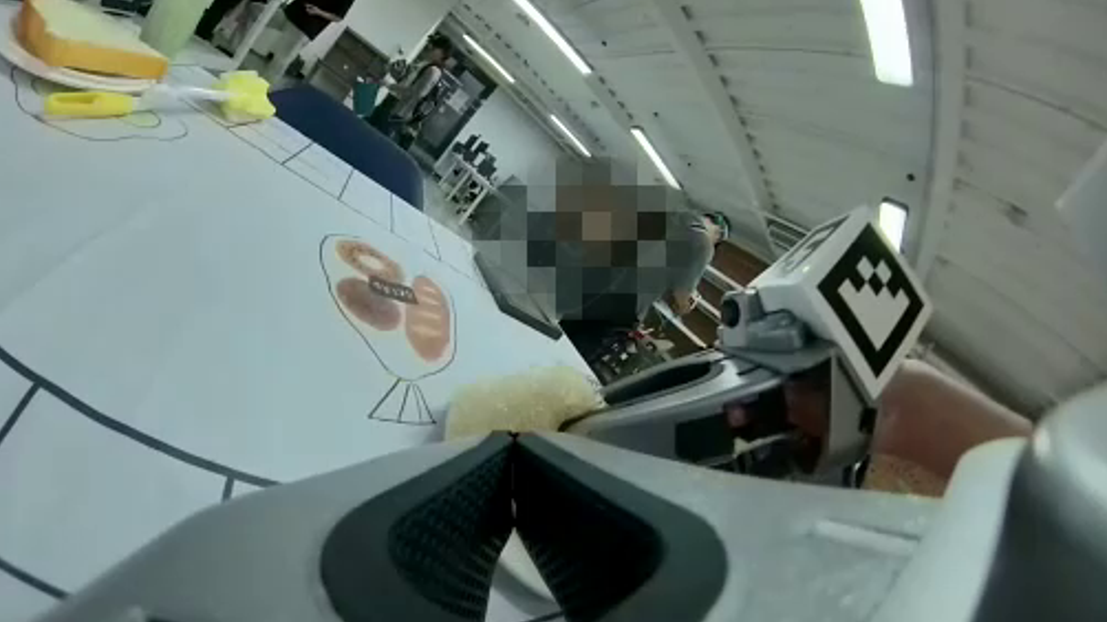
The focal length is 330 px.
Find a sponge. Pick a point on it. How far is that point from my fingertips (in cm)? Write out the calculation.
Where the fingertips would meet: pixel (534, 421), depth ≈ 11.0 cm
Sponge: pixel (508, 402), depth ≈ 16.2 cm
Ahead = object depth - fingertip depth = 16.2 - 11.0 = 5.2 cm
Right of the fingertips ≈ -1.0 cm
Down from the fingertips ≈ 1.5 cm
Distance = √(ahead² + right² + down²) = √(5.2² + (-1.0)² + 1.5²) = 5.5 cm
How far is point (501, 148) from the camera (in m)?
4.36
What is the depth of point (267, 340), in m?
0.13
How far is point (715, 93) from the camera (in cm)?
250.2
